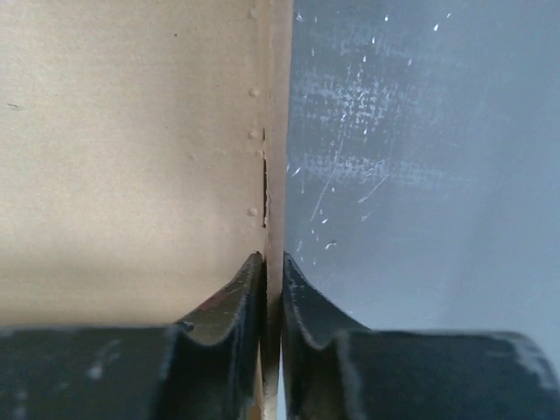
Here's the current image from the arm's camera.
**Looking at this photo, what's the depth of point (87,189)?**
Around 14.6 cm.

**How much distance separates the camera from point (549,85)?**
Around 14.0 cm.

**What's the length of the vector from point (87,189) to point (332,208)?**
Around 10.8 cm.

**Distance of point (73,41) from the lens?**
Around 12.2 cm.

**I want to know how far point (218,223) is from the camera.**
Around 15.5 cm.

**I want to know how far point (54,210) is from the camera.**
Around 15.1 cm.

